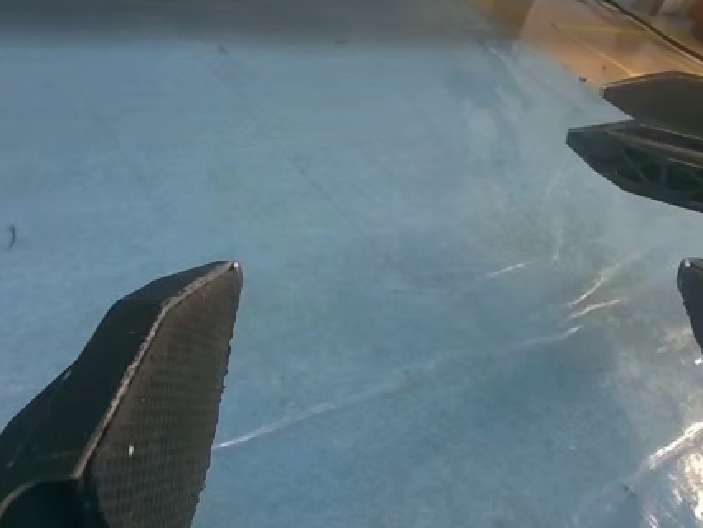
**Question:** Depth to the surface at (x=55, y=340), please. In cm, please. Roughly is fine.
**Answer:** 19 cm

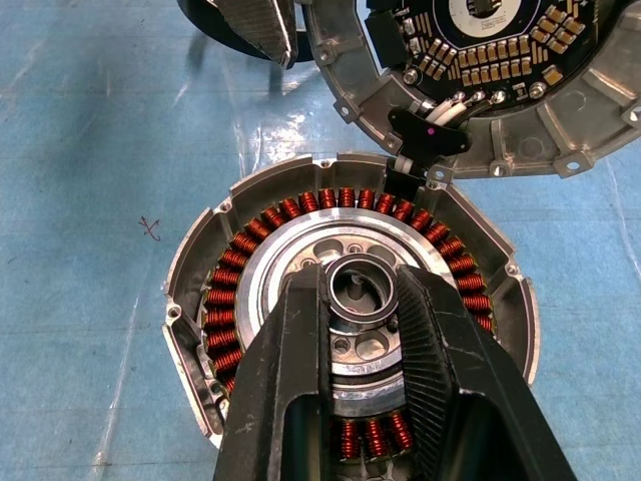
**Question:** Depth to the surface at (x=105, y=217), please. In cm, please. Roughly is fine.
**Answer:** 15 cm

